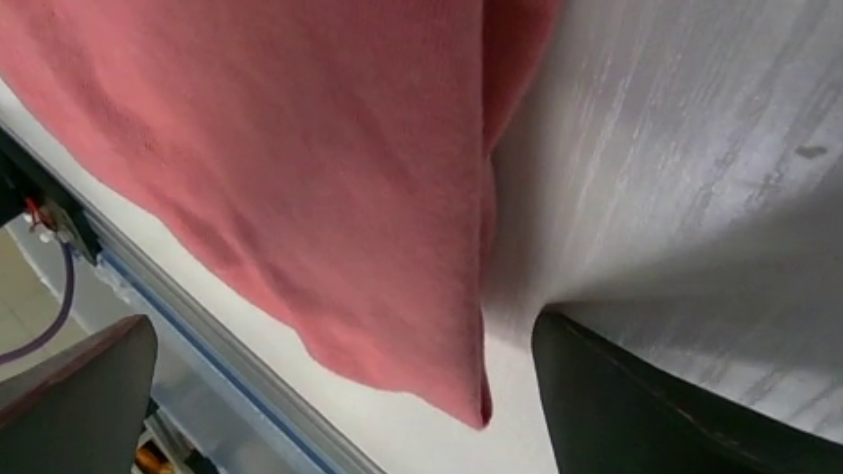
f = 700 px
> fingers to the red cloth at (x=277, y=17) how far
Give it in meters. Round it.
0.07 m
